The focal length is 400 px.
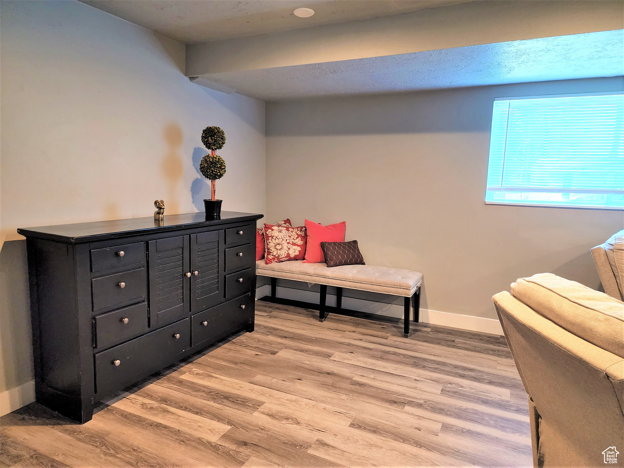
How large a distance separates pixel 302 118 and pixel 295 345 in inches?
91.6

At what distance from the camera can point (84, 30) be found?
2.48 m

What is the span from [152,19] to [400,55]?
1.66 m

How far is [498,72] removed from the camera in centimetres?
294

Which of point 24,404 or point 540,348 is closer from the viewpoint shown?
point 540,348

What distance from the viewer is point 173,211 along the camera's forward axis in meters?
3.27

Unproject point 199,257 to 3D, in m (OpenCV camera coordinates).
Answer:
(-0.78, 0.16, 2.81)

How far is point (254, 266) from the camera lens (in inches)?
136

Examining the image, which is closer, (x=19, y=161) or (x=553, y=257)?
(x=19, y=161)

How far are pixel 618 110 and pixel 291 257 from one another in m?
2.96

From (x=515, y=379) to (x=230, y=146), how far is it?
304 cm

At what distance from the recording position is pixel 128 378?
2365mm

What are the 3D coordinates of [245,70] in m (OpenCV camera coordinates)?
(-0.50, -1.23, 3.04)

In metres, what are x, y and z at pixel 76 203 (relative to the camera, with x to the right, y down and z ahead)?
(-1.47, -0.19, 2.53)

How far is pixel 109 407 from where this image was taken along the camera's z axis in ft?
7.52

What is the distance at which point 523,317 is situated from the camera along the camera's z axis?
51.2 inches

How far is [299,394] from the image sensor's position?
248 cm

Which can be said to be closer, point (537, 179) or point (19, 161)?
point (19, 161)

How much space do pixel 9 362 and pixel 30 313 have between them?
27 cm

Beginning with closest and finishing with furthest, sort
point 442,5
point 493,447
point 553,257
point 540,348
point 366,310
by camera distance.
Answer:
point 540,348
point 493,447
point 442,5
point 553,257
point 366,310

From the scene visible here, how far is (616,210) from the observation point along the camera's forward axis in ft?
10.2

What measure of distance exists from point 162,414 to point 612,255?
2.84m

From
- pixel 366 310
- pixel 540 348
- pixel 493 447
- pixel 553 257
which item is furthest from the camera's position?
pixel 366 310
